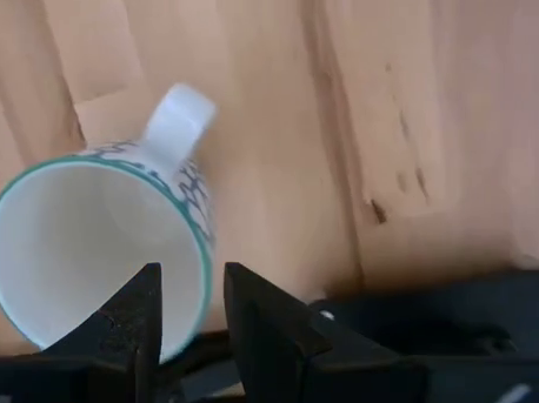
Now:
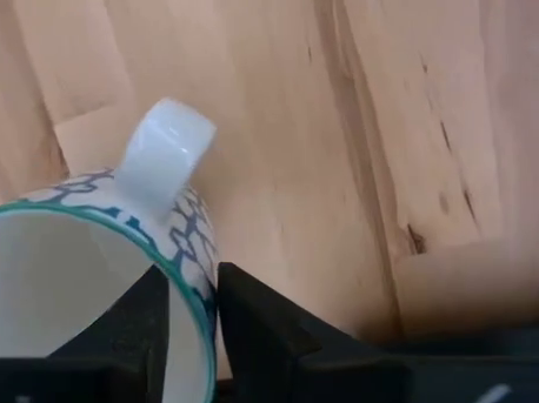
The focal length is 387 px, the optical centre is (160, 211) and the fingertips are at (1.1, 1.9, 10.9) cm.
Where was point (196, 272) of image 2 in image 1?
[199, 216]
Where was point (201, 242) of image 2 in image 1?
[202, 198]
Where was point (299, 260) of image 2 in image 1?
[279, 225]
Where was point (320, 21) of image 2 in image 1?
[304, 27]
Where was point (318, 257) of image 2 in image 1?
[295, 224]
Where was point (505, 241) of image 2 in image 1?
[448, 213]
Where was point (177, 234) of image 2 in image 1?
[184, 187]
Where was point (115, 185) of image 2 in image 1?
[138, 148]
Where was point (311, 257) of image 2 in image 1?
[289, 224]
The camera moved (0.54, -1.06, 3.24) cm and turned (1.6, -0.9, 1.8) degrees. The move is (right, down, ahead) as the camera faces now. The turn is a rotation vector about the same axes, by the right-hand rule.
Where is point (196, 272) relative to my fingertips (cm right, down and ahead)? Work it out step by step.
In image 1: (199, 216)
Lens distortion: small
With the camera's turn undone = (199, 216) rotated by (-1.6, 0.9, -1.8) degrees = (205, 226)
Shift in y = 226 - 272 = -46 px
Pixels from centre = 226 - 211 = 15 px
Depth = (focal length * move down - pixels from centre * move ahead) / shift = (387 * (-1.06) - 15 * 3.24) / (-46) = (-410.22 - 48.6) / (-46) = -458.82 / (-46) = 10.0 cm
Right of the camera = (x - centre x) * depth / focal length = (196 - 160) * 10.0 / 387 = 0.9 cm
Down from the camera = (y - centre y) * depth / focal length = (272 - 211) * 10.0 / 387 = 1.6 cm
Offset = (right, down, depth) - fingertips = (0.9, 1.6, 10.0) - (1.1, 1.9, 10.9) = (-0.2, -0.3, -0.9) cm
Between the fingers? yes
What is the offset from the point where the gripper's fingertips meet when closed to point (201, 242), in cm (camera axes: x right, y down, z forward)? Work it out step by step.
In image 1: (202, 198)
Lens distortion: small
With the camera's turn undone = (202, 198) rotated by (-1.6, 0.9, -1.8) degrees = (208, 207)
Shift in y = 207 - 242 = -35 px
Pixels from centre = 207 - 211 = -4 px
Depth = (focal length * move down - pixels from centre * move ahead) / shift = (387 * (-1.06) - (-4) * 3.24) / (-35) = (-410.22 - (-12.96)) / (-35) = -397.26 / (-35) = 11.4 cm
Right of the camera = (x - centre x) * depth / focal length = (201 - 160) * 11.4 / 387 = 1.2 cm
Down from the camera = (y - centre y) * depth / focal length = (242 - 211) * 11.4 / 387 = 0.9 cm
Offset = (right, down, depth) - fingertips = (1.2, 0.9, 11.4) - (1.1, 1.9, 10.9) = (0.1, -1.0, 0.5) cm
Between the fingers? maybe
